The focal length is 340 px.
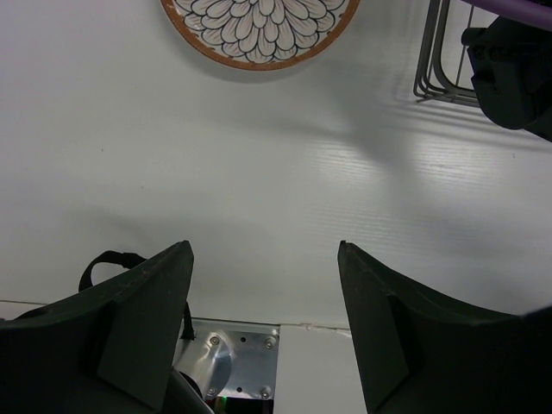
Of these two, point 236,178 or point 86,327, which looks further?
point 236,178

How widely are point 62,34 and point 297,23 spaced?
0.252 m

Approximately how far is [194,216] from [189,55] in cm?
17.3

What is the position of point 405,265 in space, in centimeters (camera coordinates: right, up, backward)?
(14.2, -6.5, -37.8)

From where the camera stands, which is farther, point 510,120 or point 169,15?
point 169,15

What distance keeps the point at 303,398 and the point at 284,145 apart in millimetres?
290

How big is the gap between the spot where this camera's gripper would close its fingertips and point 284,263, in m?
0.234

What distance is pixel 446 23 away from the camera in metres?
0.350

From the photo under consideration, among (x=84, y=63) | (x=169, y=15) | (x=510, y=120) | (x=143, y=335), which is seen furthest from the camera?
(x=84, y=63)

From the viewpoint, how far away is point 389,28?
0.356 meters

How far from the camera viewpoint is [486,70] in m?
0.191

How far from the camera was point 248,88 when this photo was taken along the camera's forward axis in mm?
362

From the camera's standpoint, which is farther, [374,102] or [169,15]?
[374,102]

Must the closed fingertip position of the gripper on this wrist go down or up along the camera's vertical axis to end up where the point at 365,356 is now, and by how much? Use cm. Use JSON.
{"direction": "down", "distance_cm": 2.8}

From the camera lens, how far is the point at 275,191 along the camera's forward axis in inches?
14.63

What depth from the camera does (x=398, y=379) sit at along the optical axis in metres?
0.076

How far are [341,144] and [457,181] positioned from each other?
135 millimetres

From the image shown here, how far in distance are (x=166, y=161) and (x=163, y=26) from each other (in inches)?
5.65

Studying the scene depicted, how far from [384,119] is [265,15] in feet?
0.544

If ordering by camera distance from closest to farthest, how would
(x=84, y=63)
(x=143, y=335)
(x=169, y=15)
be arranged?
(x=143, y=335), (x=169, y=15), (x=84, y=63)

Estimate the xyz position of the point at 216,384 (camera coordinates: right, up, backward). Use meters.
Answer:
(-0.070, -0.195, -0.370)

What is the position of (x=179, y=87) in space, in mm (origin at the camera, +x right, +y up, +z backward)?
(-107, 129, -362)

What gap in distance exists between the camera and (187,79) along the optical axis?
1.186 feet

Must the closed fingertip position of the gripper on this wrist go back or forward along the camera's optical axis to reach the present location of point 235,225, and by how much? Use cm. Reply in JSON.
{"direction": "forward", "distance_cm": 22.6}

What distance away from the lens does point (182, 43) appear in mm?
358

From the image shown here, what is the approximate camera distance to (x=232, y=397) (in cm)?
37.1

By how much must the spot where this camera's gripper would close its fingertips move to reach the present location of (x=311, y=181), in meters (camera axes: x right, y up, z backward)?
(0.042, 0.047, -0.222)
